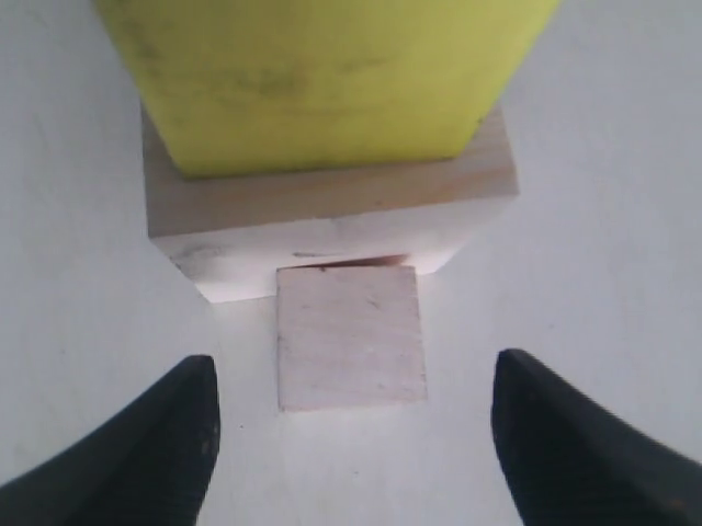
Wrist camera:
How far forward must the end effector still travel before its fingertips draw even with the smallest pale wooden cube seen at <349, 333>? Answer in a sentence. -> Along the gripper's pointing direction, the smallest pale wooden cube seen at <349, 333> lies ahead of the fingertips by 1.0 in.
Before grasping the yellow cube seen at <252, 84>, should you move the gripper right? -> No.
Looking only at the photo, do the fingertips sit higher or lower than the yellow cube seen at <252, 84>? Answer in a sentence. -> The fingertips are lower in the photo.
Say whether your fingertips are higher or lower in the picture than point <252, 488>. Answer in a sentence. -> The fingertips are higher in the picture.
